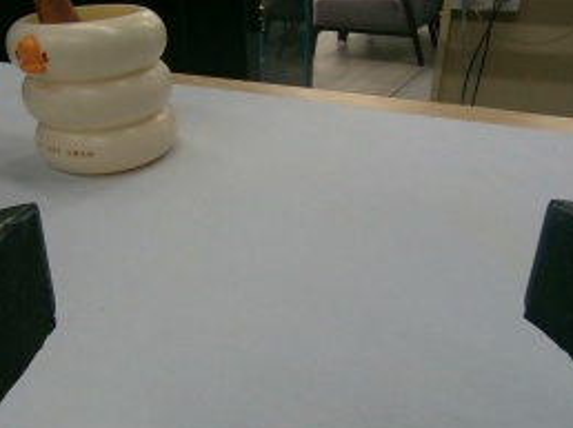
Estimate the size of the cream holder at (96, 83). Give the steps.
Physical span ≈ 9.5 cm
Edge pixels: (23, 97), (169, 81)
Span in pixels = √((169 - 23)² + (97 - 81)²) = 147 px
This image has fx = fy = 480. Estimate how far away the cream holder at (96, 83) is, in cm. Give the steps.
Distance from the camera = focal length × physical span / span in pixels = 480 × 9.5 / 147 = 31.0 cm
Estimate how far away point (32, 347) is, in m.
0.080
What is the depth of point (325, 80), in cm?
306.7
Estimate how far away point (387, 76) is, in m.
3.087
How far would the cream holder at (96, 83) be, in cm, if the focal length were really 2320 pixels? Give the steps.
Distance from the camera = focal length × physical span / span in pixels = 2320 × 9.5 / 147 = 149.9 cm
